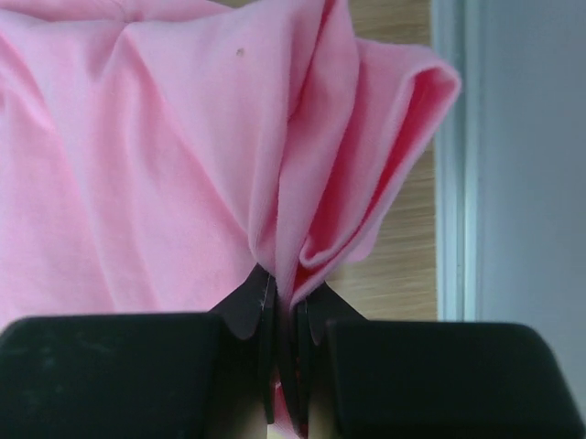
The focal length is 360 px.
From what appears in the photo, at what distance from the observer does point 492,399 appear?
0.099 ft

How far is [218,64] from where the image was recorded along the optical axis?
0.480ft

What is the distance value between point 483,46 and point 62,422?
0.25 metres

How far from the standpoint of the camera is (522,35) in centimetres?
19.7

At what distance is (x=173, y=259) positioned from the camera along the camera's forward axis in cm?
19.1

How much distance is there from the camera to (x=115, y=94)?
0.17m

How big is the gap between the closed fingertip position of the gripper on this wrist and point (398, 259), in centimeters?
10.4

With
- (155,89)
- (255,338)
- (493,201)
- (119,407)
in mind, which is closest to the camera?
(119,407)

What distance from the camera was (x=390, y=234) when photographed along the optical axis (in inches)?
8.78

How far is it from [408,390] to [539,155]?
0.765 ft

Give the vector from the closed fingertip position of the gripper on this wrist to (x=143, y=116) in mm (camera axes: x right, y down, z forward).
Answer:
(-70, -68, 23)

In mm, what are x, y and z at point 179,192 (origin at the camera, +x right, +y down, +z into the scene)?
(-58, -13, 181)

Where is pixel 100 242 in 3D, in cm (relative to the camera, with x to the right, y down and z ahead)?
(-10.6, 1.3, 19.5)

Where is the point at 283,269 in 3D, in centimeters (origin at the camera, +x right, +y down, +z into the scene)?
(-0.3, 1.5, 10.9)

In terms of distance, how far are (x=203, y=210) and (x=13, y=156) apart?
4.19 inches

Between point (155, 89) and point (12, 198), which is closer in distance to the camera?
point (155, 89)

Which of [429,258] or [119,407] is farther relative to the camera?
[429,258]

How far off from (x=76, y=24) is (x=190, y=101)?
6.8 centimetres

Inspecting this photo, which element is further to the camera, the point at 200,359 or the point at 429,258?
the point at 429,258

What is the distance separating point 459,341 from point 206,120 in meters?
0.15

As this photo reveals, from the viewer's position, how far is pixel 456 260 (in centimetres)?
23.1

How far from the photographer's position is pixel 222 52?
0.14 metres

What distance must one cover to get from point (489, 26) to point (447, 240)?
0.418 feet

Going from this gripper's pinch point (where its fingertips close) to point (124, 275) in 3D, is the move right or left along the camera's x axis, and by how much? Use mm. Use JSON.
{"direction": "left", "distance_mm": 92}

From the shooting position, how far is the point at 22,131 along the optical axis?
18.4cm

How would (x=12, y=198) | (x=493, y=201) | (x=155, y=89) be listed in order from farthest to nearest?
(x=493, y=201) → (x=12, y=198) → (x=155, y=89)

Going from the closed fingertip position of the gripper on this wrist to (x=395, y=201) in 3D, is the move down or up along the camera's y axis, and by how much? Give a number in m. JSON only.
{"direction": "up", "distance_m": 0.029}
